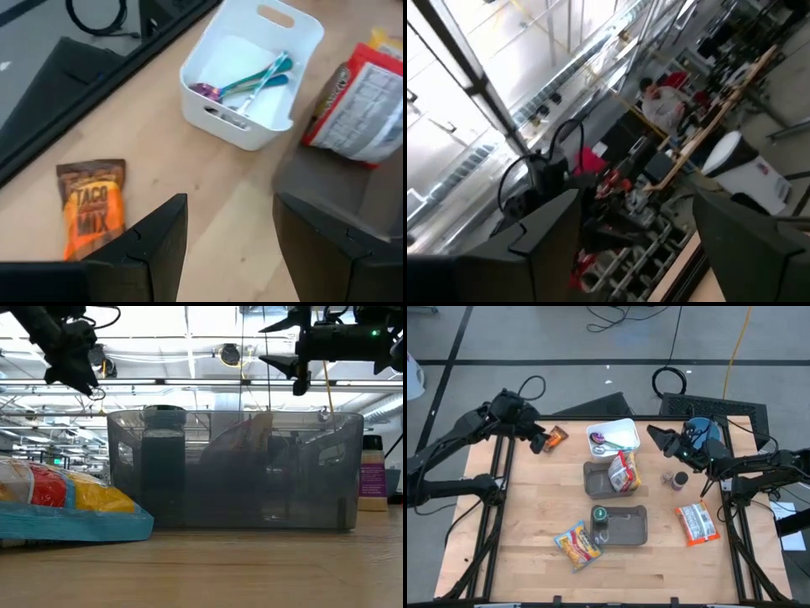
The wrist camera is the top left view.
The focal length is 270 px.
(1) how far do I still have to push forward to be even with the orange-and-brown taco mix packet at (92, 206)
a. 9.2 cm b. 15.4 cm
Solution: b
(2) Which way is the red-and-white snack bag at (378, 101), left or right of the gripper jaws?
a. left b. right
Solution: b
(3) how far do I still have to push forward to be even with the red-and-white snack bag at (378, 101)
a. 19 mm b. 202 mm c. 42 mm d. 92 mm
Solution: b
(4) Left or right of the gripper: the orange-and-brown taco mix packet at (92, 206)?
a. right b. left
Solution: b
